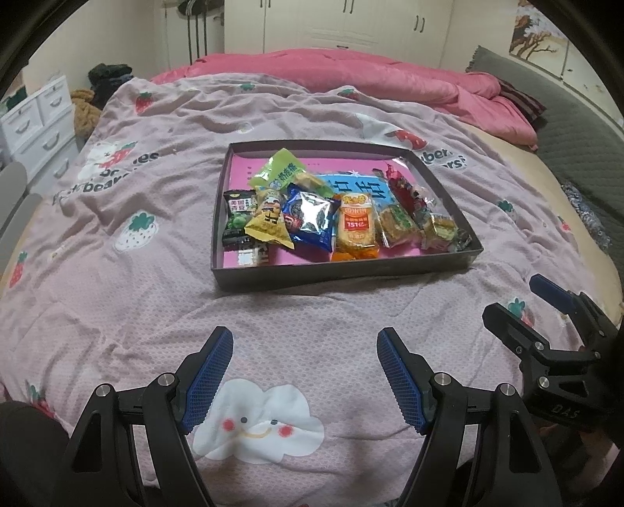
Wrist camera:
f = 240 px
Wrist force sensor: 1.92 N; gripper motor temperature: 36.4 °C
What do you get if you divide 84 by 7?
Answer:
12
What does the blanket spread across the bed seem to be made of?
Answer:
Soft fabric
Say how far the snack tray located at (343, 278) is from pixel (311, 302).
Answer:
0.039 m.
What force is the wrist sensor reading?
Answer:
The wrist force sensor reads 1.92 N.
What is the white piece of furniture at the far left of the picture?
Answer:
It is a small chest of drawers.
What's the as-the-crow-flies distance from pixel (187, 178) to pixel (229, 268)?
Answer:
0.185 m.
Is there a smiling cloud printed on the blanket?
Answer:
Yes, a smiling white cloud is printed on it.
